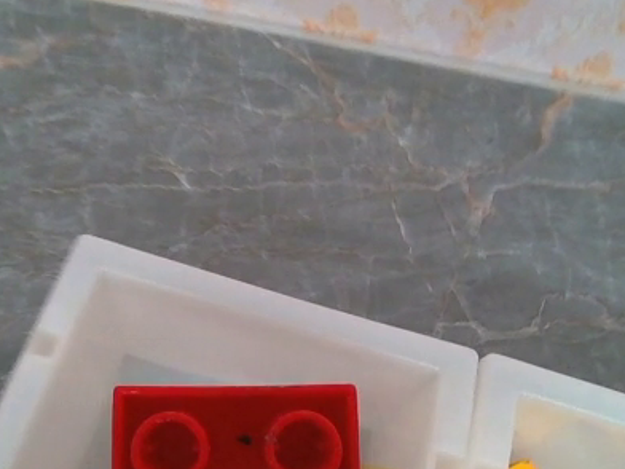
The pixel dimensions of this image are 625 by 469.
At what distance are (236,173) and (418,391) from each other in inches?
5.82

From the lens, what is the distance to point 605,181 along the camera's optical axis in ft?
1.064

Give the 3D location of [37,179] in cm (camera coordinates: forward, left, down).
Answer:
(27.3, 12.4, -2.5)

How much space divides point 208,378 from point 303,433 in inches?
5.62

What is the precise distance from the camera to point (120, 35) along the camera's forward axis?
322 mm

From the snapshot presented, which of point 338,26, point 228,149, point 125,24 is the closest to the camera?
point 228,149

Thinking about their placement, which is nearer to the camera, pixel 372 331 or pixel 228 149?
pixel 372 331

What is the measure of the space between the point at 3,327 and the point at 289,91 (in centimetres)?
17.6

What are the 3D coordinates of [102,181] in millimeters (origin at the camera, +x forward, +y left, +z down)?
(278, 95, -24)

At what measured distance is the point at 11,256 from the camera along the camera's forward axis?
25.2 cm

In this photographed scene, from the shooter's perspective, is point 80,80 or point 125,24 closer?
point 80,80

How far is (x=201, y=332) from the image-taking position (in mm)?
189

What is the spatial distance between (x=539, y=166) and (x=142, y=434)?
0.287 metres

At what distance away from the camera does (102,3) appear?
1.088 ft

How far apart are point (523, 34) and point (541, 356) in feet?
0.581

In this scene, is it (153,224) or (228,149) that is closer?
(153,224)

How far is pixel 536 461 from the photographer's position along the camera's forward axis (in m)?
0.215

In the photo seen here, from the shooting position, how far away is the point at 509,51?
0.356 m

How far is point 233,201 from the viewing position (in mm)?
283

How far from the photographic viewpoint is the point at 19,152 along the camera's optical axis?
278 millimetres

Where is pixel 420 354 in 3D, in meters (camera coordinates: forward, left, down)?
(0.176, -0.029, 0.033)

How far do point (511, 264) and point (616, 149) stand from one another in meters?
0.095

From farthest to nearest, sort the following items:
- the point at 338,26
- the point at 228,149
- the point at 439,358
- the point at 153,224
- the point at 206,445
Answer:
the point at 338,26, the point at 228,149, the point at 153,224, the point at 439,358, the point at 206,445
